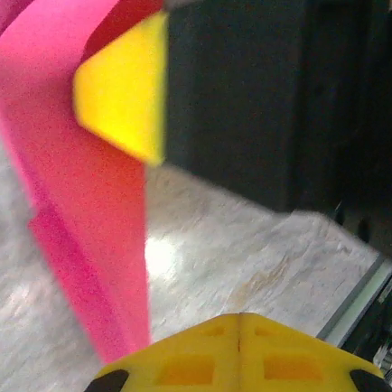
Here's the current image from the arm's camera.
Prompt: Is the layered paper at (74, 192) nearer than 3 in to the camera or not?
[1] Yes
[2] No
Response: [2] No

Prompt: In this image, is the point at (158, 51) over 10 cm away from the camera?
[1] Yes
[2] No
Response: [2] No

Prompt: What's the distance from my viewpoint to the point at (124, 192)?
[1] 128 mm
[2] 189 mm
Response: [1] 128 mm

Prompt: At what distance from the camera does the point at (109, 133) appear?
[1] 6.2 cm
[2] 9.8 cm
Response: [2] 9.8 cm

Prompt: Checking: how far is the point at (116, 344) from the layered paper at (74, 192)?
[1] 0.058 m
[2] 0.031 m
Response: [1] 0.058 m

